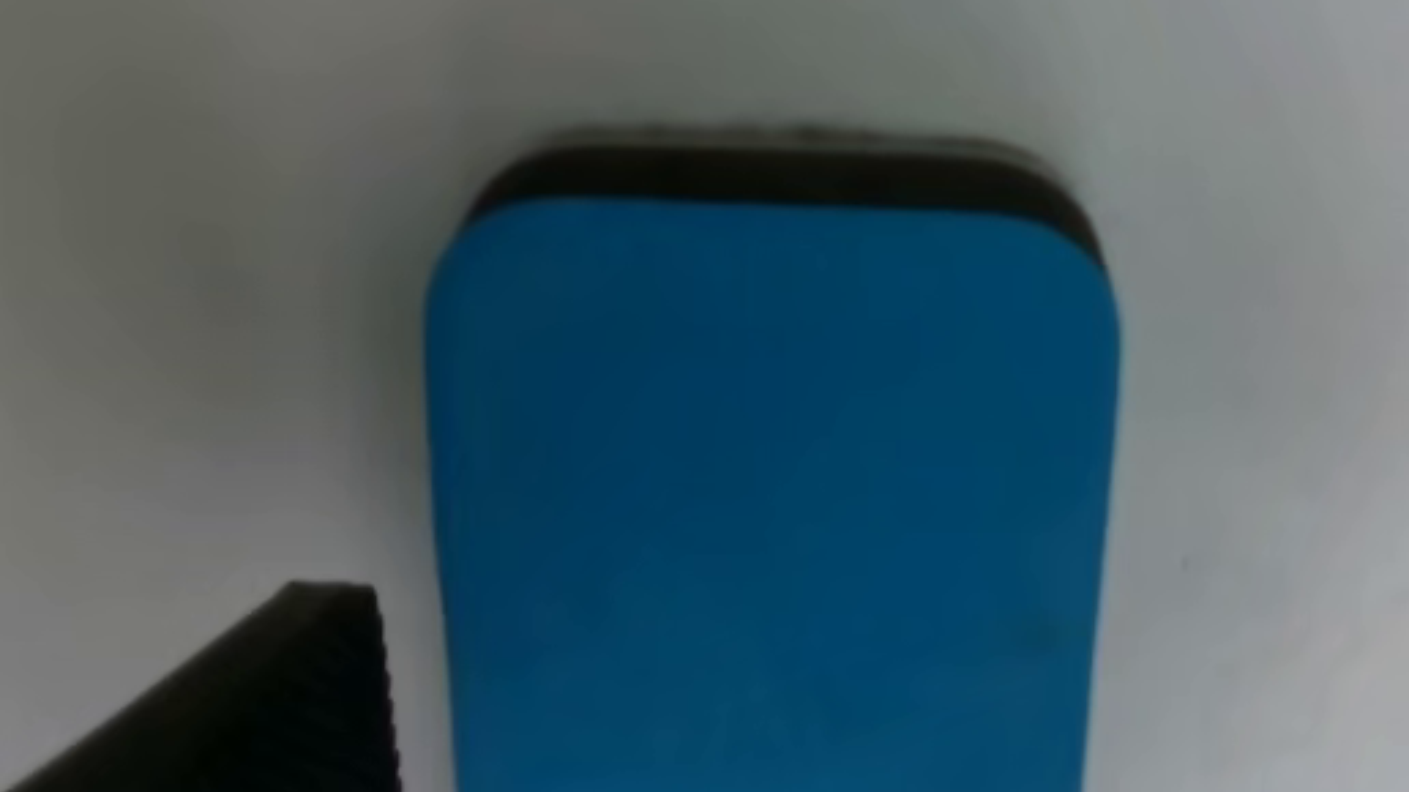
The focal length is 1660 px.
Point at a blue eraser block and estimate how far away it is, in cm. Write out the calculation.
Location: (774, 441)
Edges: (435, 516), (1104, 516)
Span in the image = 1104 - 435 = 669 px
Real span: about 4.8 cm
Distance = focal length * real span / span in the image = 1660 * 4.8 / 669 = 11.9 cm
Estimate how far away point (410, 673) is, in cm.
14.3
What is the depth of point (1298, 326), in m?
0.13
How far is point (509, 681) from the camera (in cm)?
12.6
